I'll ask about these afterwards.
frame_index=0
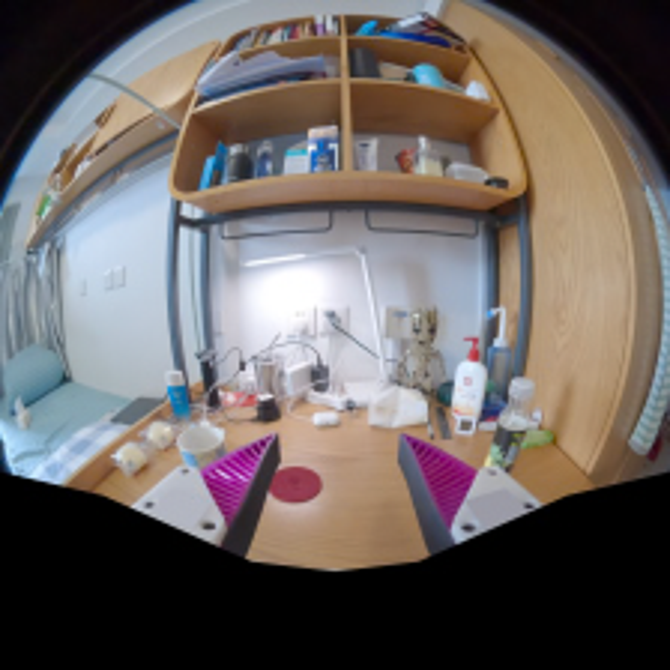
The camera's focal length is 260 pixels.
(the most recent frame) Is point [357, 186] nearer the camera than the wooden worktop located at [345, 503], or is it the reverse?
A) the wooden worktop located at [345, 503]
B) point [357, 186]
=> A)
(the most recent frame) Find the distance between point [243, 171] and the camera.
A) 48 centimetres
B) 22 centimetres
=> A)
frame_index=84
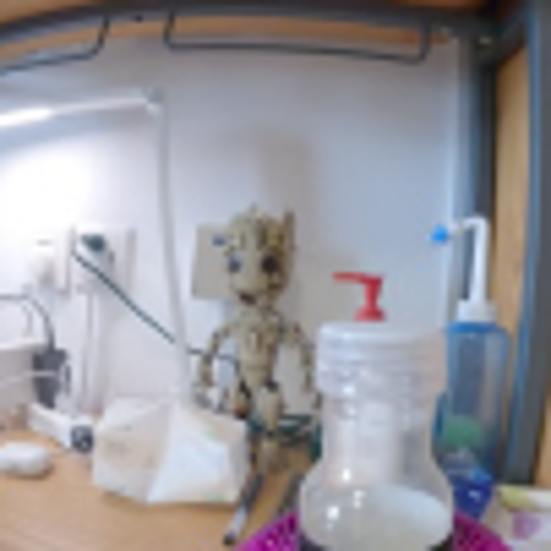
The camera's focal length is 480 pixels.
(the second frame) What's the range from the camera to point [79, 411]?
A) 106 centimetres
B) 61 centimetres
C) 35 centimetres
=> B)
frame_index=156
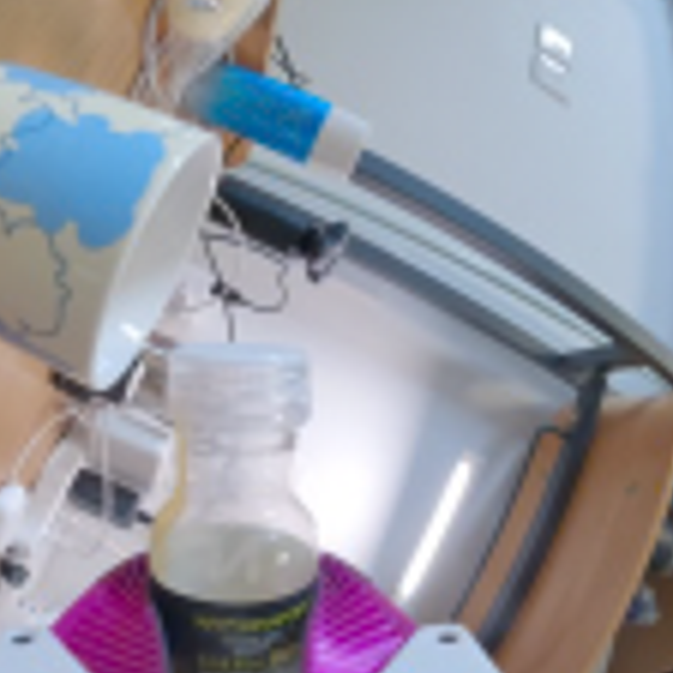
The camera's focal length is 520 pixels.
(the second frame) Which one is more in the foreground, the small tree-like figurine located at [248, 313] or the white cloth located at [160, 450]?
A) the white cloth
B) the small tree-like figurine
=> A)
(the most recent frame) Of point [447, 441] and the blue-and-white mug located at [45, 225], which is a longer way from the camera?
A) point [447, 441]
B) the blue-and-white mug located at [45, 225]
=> A)
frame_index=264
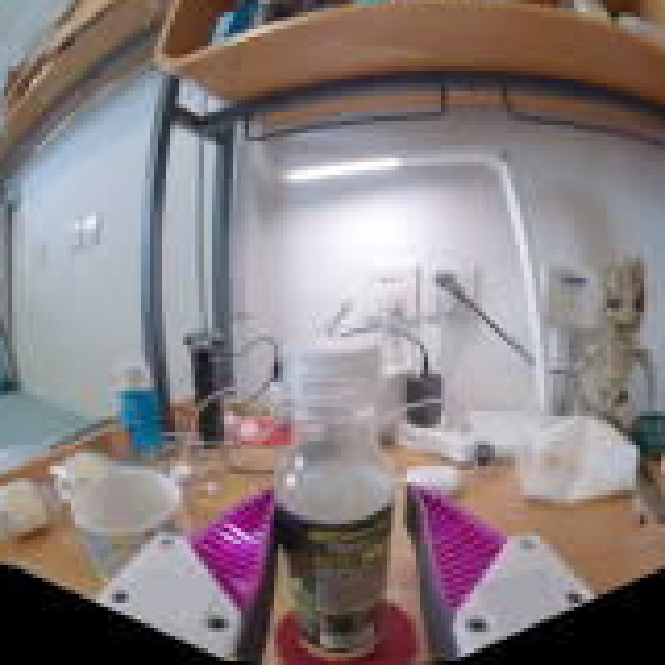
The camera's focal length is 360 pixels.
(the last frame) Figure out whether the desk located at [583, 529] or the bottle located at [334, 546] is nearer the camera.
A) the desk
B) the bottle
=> B)
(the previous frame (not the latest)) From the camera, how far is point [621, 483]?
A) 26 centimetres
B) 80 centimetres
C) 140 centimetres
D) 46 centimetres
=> D)
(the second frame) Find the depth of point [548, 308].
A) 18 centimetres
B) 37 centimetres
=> B)
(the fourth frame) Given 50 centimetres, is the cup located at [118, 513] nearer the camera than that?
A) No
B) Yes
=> B)
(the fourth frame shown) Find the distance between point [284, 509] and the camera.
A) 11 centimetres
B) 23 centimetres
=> A)
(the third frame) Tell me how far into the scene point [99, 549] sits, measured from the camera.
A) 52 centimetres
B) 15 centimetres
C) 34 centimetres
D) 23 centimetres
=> A)
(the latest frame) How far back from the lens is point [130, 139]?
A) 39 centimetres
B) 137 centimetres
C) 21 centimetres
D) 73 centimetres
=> D)
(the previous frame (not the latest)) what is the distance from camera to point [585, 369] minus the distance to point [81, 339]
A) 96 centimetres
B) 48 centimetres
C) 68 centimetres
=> B)
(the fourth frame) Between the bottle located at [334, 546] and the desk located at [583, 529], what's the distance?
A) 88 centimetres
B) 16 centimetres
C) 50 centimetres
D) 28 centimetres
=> D)
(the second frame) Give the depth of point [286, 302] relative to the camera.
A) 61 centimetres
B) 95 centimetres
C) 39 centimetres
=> A)
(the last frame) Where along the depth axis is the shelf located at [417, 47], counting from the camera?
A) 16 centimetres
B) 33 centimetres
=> B)
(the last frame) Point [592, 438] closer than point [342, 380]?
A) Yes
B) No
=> B)
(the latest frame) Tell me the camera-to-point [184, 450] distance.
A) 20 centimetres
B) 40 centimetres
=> B)
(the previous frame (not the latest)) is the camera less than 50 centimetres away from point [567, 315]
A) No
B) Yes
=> A)
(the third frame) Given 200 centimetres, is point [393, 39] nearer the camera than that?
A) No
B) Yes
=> B)
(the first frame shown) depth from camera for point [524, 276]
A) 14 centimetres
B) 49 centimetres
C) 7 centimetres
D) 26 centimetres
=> B)
